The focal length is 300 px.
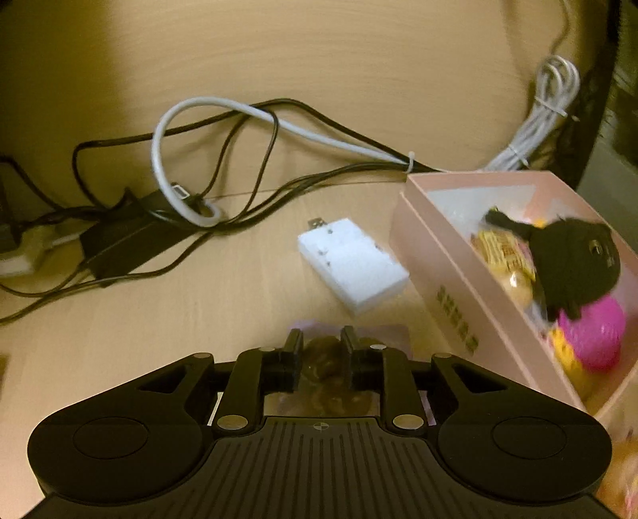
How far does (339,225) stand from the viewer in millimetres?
236

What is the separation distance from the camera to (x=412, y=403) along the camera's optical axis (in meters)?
0.067

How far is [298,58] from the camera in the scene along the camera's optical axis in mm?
213

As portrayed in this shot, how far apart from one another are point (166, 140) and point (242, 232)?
0.380 feet

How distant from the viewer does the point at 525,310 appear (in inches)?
6.33

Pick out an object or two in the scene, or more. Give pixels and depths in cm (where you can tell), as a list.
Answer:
- box [450, 280]: 17.0 cm
- black power brick [119, 244]: 20.3 cm
- white adapter block [353, 270]: 20.4 cm
- pink ball [594, 335]

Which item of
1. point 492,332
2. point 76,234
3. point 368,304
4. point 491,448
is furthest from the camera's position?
point 76,234

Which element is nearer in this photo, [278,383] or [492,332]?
[278,383]

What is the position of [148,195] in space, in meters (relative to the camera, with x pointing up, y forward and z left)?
(0.059, 0.237, 0.157)

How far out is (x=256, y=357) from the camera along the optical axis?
90 mm

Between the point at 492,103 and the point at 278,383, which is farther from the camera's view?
the point at 492,103

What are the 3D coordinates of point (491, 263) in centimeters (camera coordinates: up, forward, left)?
(-0.2, 18.2, -11.8)

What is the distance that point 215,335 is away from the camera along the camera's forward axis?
0.182 metres

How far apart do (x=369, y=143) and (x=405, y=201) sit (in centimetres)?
9.4

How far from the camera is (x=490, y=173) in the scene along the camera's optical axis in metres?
0.218

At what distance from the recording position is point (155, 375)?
0.073m

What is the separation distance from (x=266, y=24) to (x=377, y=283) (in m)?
0.224

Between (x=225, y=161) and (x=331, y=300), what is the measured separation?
0.548ft
